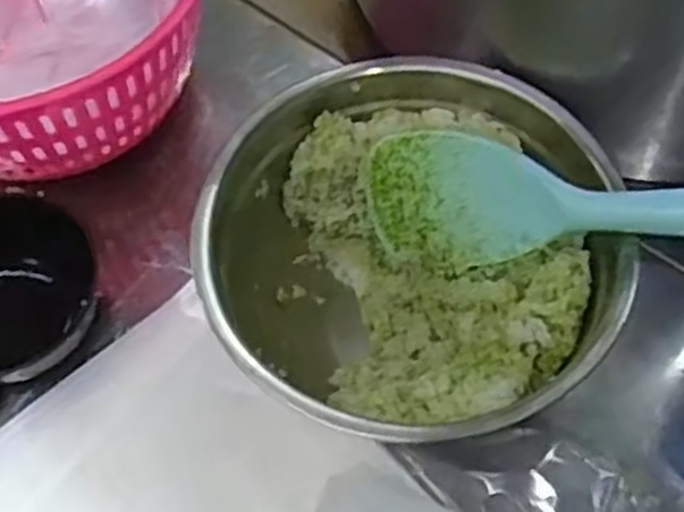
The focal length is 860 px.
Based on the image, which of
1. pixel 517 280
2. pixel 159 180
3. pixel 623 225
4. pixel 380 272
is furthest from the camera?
pixel 159 180

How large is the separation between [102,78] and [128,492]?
0.668 feet

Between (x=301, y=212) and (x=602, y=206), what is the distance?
0.16 meters

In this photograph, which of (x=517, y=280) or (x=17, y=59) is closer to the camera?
(x=517, y=280)

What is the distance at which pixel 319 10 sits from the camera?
0.59m

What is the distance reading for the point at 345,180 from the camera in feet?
1.46

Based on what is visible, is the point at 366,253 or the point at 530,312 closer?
the point at 530,312

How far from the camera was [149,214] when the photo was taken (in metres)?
0.55

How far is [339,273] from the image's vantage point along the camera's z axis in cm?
48.5

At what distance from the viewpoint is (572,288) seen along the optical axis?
0.40m

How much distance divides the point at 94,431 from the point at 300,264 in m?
0.14

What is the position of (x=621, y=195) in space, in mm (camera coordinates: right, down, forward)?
(124, -27, 378)

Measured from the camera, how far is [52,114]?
427mm

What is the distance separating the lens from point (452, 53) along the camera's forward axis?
1.508 feet

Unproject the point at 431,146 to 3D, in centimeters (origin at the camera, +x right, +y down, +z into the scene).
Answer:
(4.3, -5.3, 41.6)

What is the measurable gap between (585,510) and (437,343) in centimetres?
10.8

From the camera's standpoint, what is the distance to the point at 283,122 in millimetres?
430

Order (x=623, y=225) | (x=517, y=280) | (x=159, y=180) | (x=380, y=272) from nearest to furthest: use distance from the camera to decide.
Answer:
(x=623, y=225) → (x=517, y=280) → (x=380, y=272) → (x=159, y=180)

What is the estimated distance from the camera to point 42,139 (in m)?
0.44

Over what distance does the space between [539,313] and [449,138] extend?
0.09 m

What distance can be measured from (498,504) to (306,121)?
0.698 feet

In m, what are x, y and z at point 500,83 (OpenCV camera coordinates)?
(0.078, -0.085, 0.423)

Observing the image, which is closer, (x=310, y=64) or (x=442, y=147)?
(x=442, y=147)
